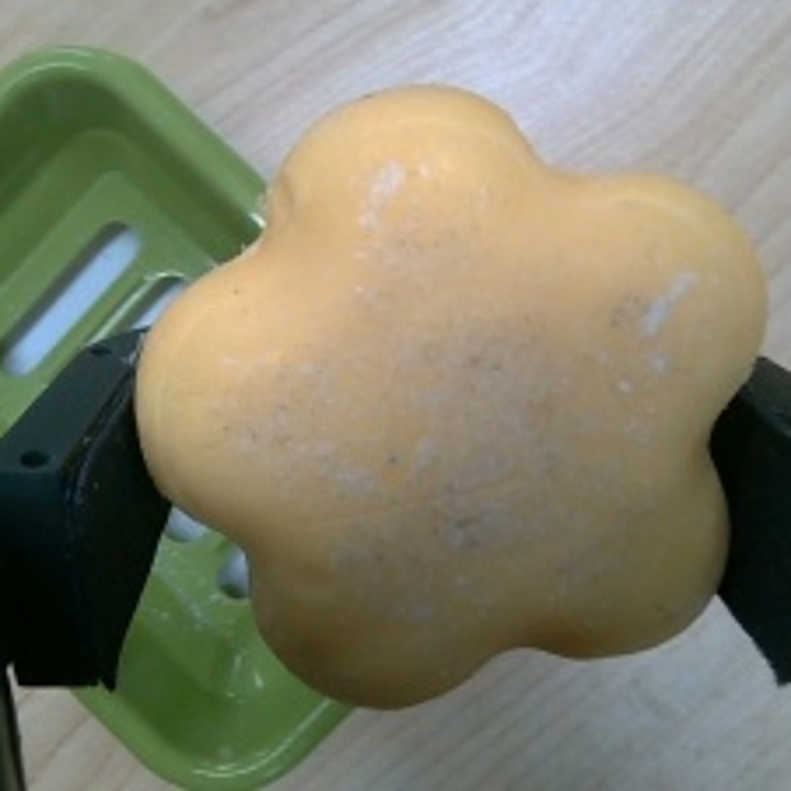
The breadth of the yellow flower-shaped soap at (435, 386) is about 6.2cm.
